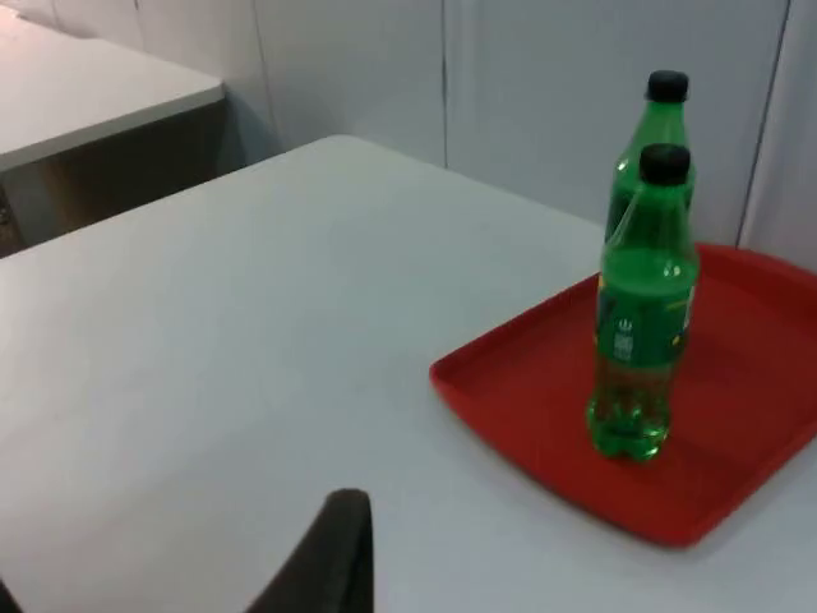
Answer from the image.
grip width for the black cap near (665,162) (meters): 0.03
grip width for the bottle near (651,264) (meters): 0.06
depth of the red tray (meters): 0.67
